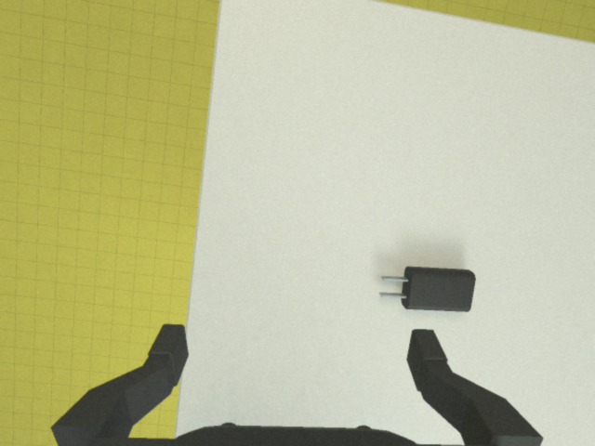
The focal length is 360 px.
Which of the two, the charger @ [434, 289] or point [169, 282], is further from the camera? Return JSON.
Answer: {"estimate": "point [169, 282]"}
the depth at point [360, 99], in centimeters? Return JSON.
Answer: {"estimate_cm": 24.7}
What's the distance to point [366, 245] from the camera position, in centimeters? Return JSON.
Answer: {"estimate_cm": 26.6}
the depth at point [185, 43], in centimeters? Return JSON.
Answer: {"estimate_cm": 104.2}
